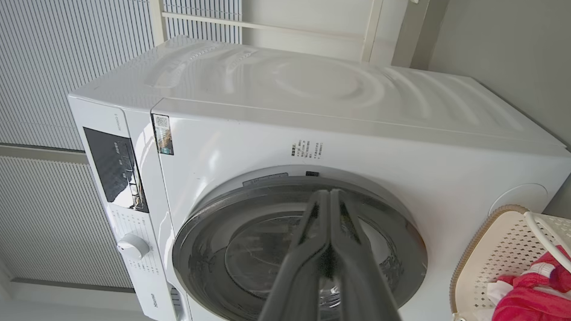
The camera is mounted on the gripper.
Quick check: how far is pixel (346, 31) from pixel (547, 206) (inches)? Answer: Around 43.2 in
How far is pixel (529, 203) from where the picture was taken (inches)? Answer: Around 18.9 in
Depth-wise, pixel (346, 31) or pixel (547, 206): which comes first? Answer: Pixel (547, 206)
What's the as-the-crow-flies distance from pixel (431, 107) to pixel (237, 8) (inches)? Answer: Around 41.8 in
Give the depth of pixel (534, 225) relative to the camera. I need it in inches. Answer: Around 14.5 in
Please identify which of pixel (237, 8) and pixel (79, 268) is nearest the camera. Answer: Pixel (237, 8)
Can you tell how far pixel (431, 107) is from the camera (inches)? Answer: Around 22.3 in
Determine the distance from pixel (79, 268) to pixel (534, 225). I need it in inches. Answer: Around 107.7 in
